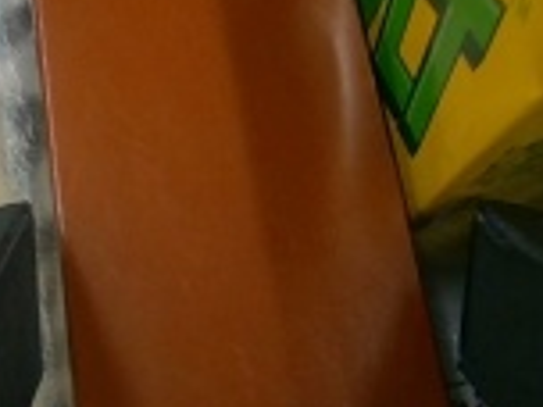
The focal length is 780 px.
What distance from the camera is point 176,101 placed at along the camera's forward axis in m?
0.110

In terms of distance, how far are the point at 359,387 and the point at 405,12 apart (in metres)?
0.051

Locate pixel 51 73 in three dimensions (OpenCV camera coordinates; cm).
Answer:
(-3.2, -1.9, 10.9)

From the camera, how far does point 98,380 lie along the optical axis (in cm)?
9.5

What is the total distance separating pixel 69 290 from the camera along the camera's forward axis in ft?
0.294

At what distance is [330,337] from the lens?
0.103 metres

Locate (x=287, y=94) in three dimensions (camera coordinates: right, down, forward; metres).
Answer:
(0.002, -0.016, 0.112)

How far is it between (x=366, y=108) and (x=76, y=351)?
2.10 inches

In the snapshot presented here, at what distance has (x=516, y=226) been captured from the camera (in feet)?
0.293

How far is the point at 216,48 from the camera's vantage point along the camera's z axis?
0.113m

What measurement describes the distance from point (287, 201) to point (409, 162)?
0.018 meters

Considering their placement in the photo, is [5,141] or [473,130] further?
[5,141]

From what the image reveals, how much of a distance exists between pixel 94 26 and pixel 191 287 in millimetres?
41

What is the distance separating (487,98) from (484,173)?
1.3cm

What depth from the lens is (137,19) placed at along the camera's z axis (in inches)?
4.44

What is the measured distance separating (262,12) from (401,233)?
40 millimetres

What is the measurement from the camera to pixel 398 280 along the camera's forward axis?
0.340 feet

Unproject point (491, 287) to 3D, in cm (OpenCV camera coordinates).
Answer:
(2.5, 1.0, 9.1)

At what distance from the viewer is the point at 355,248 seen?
0.107 m
